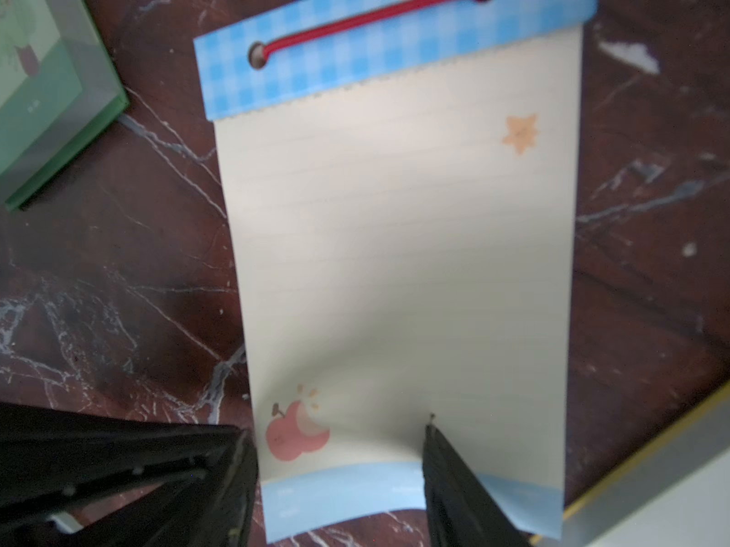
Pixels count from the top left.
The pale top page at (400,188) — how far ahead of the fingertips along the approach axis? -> 0.9 inches
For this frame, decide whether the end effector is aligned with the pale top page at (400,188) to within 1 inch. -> No
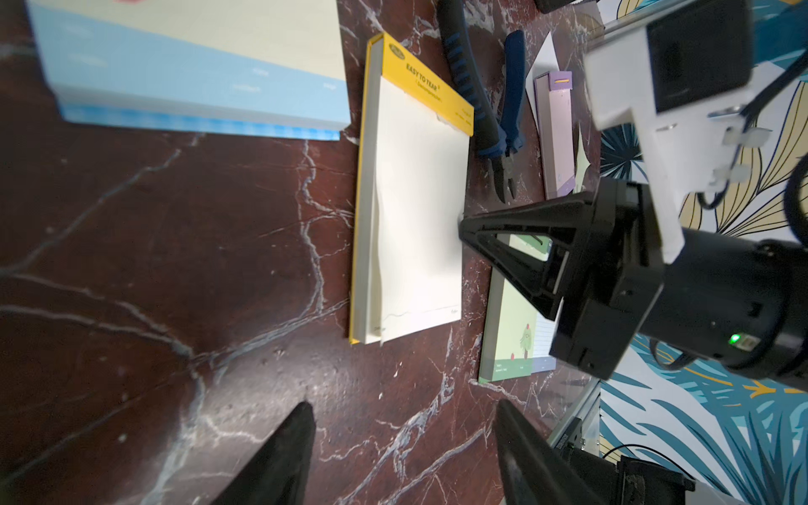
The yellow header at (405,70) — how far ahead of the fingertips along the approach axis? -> 4.8 inches
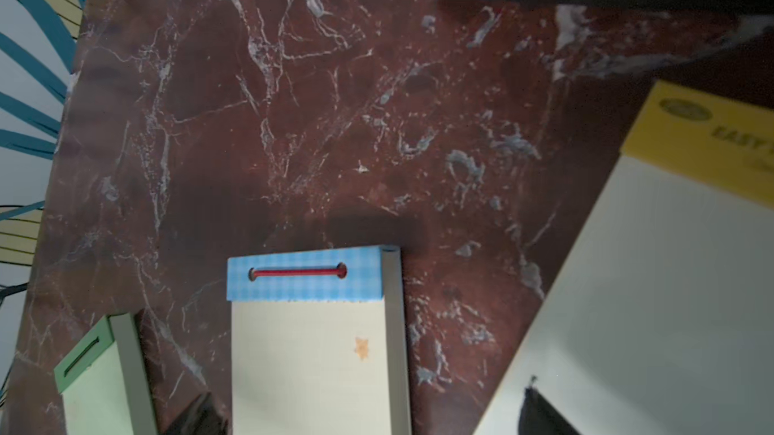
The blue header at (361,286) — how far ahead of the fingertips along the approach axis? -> 2.2 inches
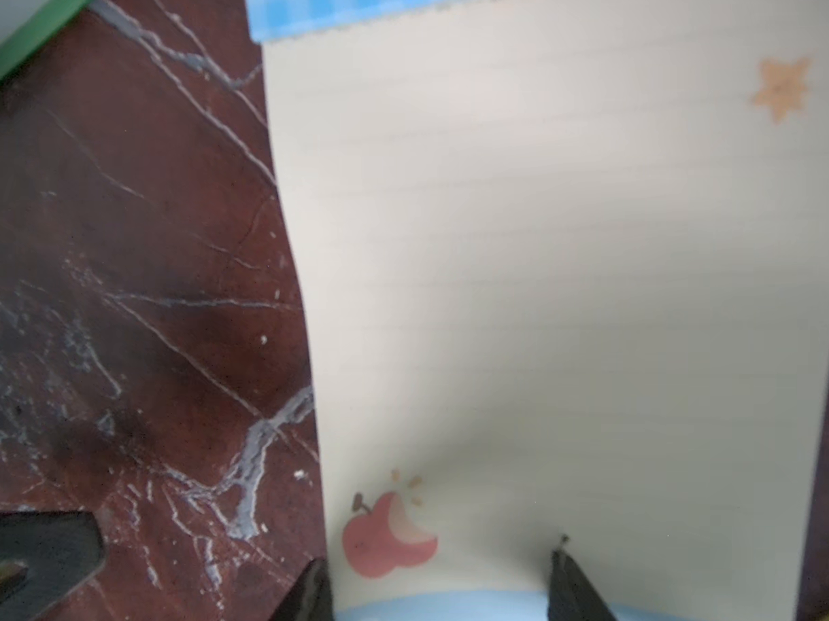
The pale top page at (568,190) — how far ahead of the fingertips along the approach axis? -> 0.8 inches
